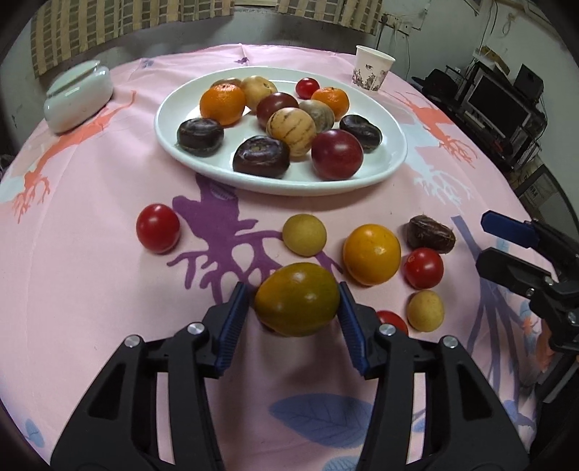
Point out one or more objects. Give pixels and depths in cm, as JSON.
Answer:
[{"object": "white oval plate", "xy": [391, 170], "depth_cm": 15.0}, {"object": "orange-yellow fruit", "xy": [372, 254], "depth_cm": 11.8}, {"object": "paper cup", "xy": [373, 73], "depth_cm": 28.9}, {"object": "small yellow fruit", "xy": [304, 234], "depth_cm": 12.8}, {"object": "green-yellow fruit", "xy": [297, 299], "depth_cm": 9.7}, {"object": "dark brown fruit", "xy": [431, 234], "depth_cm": 13.7}]

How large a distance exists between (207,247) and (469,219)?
0.267 m

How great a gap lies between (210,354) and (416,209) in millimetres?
199

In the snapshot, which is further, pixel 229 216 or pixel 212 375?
pixel 229 216

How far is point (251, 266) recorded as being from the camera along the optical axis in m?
0.133

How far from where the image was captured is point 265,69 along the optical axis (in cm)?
25.7

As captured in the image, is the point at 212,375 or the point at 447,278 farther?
the point at 447,278

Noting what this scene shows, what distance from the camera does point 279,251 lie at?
14.0cm

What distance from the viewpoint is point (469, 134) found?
81.6 cm

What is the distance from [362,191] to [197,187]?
0.134m

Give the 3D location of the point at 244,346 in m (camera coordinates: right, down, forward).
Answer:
(-0.024, 0.063, 0.108)

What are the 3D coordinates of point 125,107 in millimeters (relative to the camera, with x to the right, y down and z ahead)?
(-231, -172, 214)

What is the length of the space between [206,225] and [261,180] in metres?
0.050

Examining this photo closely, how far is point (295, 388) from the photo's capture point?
0.322 feet

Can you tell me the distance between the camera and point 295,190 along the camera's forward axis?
13.1cm

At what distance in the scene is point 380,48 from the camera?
796 mm

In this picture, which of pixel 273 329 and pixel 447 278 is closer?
pixel 273 329

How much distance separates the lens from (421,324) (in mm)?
113
